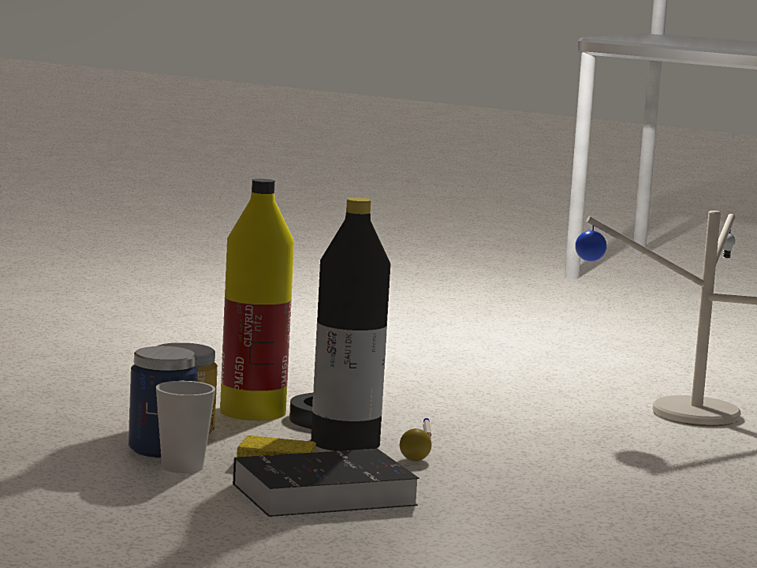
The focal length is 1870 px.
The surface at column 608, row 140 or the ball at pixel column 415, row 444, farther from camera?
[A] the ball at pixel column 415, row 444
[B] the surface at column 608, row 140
B
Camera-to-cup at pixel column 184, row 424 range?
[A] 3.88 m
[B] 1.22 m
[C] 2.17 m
C
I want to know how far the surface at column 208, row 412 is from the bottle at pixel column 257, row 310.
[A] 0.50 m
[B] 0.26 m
B
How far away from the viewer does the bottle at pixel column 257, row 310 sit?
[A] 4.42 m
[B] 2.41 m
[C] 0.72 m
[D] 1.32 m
B
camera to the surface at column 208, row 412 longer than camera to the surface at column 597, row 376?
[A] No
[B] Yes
A
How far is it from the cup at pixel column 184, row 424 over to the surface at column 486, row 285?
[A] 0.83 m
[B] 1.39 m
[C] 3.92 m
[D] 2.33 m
B
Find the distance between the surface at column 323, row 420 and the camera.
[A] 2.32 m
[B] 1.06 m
A
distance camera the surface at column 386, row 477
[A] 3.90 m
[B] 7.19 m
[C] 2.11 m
C
